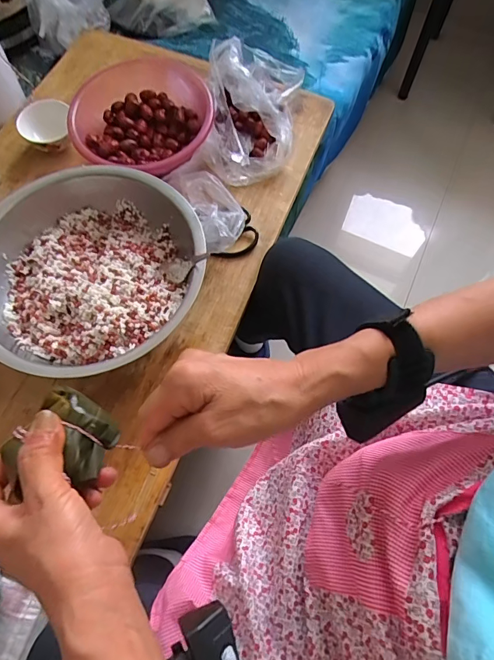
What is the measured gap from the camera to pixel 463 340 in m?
0.295

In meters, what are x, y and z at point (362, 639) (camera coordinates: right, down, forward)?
(0.091, 0.242, 0.323)

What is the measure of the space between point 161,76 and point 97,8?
301 mm

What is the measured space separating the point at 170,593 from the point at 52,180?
0.552 meters

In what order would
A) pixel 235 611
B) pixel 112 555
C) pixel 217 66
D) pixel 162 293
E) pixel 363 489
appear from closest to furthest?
pixel 112 555, pixel 363 489, pixel 235 611, pixel 162 293, pixel 217 66

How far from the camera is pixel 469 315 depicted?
0.288m

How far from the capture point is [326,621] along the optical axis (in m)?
0.361

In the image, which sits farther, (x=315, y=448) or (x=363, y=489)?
(x=315, y=448)

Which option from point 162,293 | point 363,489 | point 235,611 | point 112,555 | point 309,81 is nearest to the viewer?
point 112,555

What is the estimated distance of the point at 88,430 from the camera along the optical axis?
306 mm

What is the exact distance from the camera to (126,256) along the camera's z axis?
0.596 m

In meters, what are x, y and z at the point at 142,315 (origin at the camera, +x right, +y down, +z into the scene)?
(-0.137, -0.019, 0.541)

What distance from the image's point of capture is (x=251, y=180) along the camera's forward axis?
2.310 feet

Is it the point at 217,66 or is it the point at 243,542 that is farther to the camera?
the point at 217,66

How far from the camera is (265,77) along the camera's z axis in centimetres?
71.9

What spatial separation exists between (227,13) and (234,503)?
3.228ft

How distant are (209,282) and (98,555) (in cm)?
43.7

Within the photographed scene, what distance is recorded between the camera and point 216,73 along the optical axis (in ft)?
2.258

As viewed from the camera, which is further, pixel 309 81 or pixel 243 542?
pixel 309 81

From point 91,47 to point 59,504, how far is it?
890 mm

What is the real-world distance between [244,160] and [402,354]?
1.600ft

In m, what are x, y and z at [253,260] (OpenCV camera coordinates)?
(0.010, -0.109, 0.650)

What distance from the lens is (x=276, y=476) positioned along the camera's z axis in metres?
0.464
